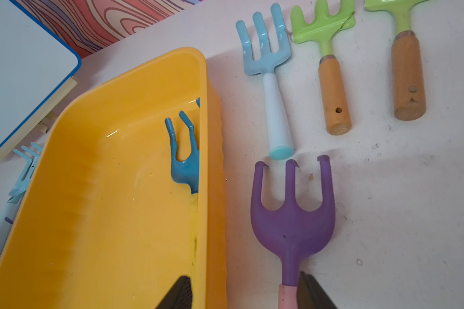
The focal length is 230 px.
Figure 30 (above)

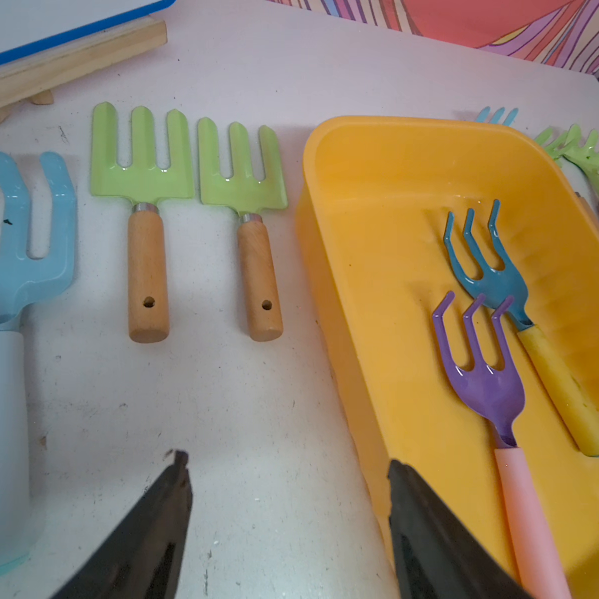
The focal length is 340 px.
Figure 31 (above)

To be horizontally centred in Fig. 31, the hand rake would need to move right.
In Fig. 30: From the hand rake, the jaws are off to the left as seen in the photo.
